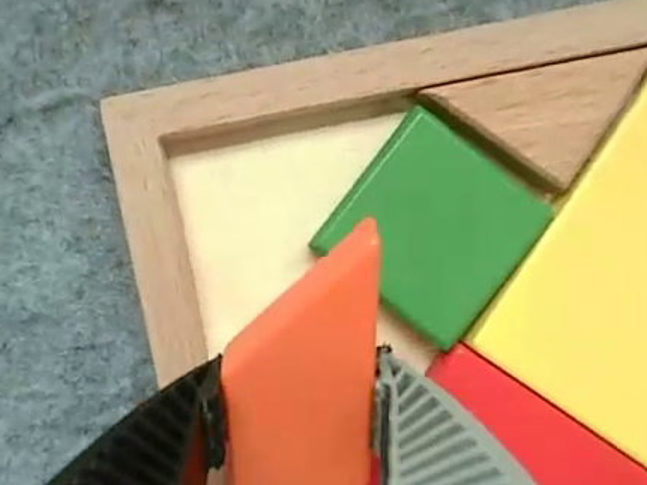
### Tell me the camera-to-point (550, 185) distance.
5.5 inches

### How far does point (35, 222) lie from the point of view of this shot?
5.5 inches

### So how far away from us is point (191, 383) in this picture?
4.7 inches

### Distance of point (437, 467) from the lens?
3.8 inches

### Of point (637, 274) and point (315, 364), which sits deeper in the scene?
point (637, 274)

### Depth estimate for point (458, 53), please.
5.5 inches

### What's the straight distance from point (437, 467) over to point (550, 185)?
2.7 inches

